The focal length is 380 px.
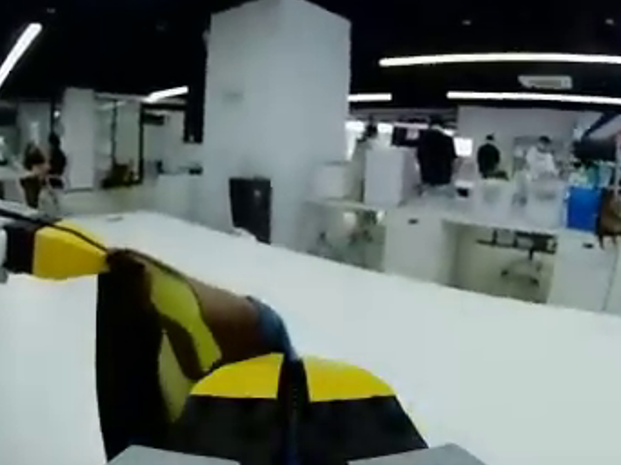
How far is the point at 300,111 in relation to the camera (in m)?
3.35

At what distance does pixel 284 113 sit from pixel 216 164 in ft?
2.87

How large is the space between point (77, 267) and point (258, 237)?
115.80 inches

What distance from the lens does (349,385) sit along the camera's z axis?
3.65 inches

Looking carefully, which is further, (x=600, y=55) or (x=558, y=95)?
(x=558, y=95)

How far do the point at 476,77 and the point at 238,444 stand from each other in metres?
6.46

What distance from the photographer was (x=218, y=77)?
3.52 m

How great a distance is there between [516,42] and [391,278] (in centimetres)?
430.2

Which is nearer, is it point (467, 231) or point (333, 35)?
point (467, 231)

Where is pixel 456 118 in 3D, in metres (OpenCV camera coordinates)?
(2.510, -1.875, 6.026)

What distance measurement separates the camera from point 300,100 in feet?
10.94

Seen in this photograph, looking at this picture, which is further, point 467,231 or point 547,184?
point 467,231

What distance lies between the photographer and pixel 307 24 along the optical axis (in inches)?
128.48

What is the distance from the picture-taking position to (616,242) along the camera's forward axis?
5.552ft

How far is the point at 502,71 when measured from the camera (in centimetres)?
509.2

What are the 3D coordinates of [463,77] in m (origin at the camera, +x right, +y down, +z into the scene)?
(2.511, -2.436, 5.503)

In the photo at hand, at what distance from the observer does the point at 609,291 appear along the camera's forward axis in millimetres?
1739
